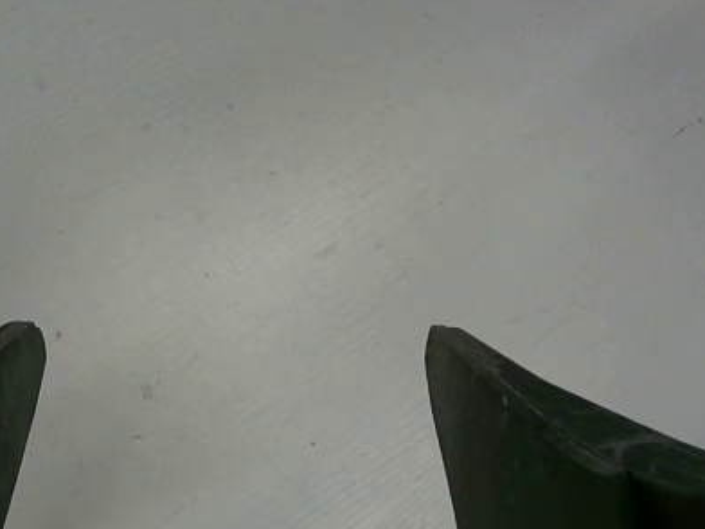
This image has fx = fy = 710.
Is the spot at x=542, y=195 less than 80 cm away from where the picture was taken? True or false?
true
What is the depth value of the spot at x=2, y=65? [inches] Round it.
12 in
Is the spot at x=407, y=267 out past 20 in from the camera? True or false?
false
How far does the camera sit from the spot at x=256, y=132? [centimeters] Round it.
33 cm
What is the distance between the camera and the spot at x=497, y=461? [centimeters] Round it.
11 cm
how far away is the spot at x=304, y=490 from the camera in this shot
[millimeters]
301 mm
